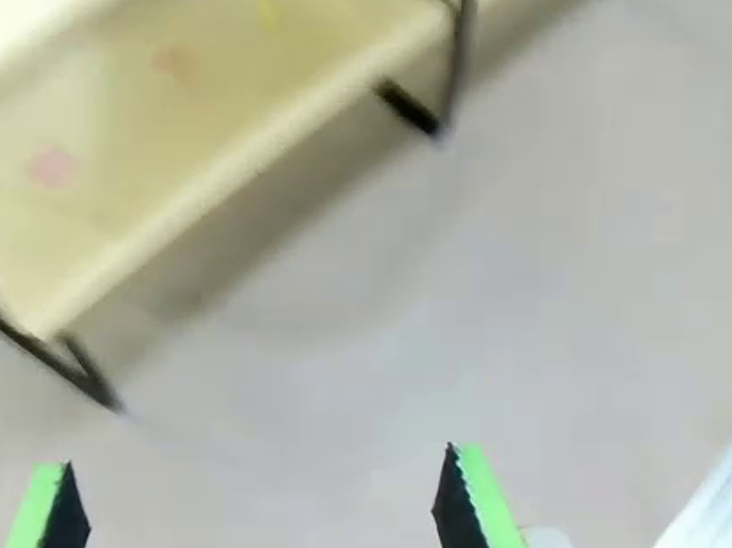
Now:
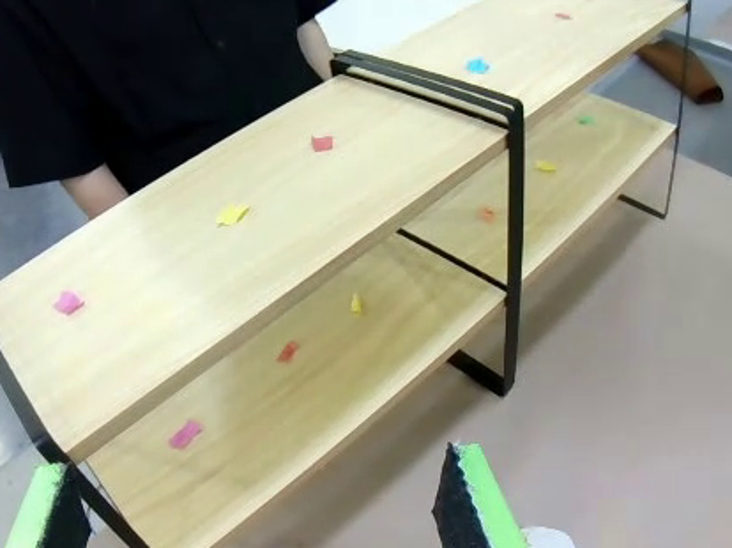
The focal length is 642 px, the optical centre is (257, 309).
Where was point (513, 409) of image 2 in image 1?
[450, 159]
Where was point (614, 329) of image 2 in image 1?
[573, 83]
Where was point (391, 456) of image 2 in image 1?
[304, 196]
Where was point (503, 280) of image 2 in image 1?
out of view
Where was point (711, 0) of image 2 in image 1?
out of view
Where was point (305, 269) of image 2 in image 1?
out of view
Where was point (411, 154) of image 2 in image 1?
out of view
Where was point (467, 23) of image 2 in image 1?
out of view
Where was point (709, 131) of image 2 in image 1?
out of view
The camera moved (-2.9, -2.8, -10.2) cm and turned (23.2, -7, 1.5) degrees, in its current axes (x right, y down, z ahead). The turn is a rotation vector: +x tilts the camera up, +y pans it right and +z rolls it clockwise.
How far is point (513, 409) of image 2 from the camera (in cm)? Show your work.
Same point in image 1: (450, 159)
Lens distortion: too large to triangulate
Depth ~ 67.3 cm
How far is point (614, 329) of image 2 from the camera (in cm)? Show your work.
Same point in image 1: (573, 83)
Lens distortion: too large to triangulate
Depth ~ 70.4 cm
